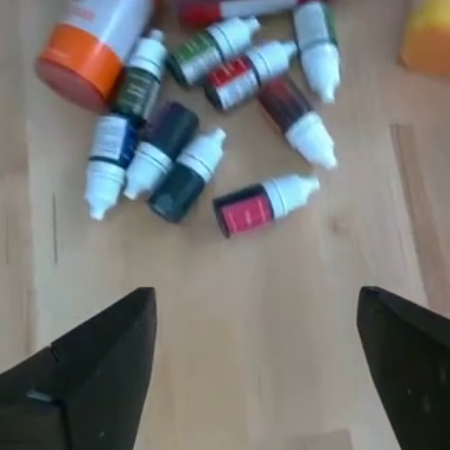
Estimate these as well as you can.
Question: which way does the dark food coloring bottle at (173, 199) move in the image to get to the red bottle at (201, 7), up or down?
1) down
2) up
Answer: 2

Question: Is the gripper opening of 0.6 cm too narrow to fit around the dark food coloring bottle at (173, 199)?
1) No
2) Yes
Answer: 2

